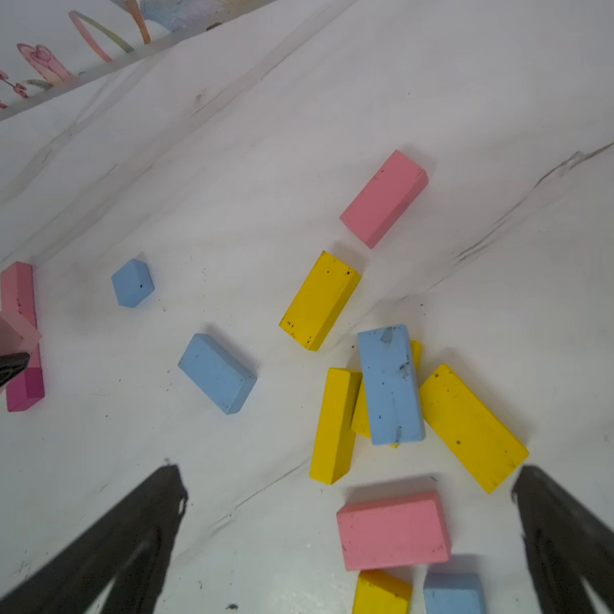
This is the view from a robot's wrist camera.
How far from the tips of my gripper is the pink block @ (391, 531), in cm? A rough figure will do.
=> 13
